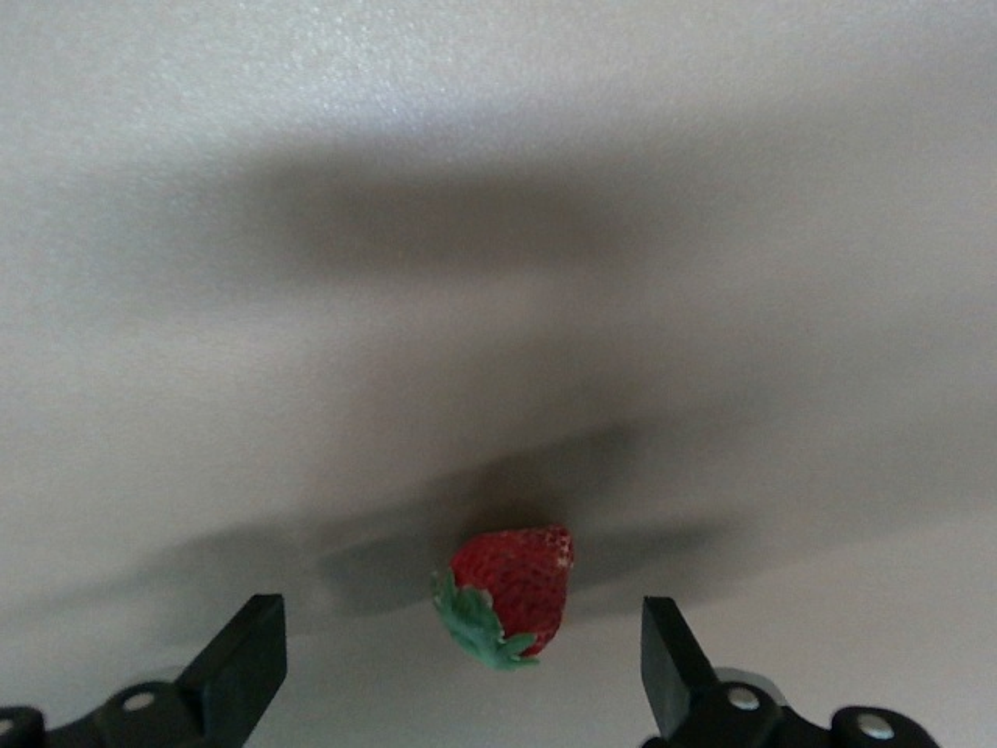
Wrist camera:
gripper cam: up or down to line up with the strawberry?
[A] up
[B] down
A
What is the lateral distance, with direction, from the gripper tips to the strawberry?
right 1.0cm
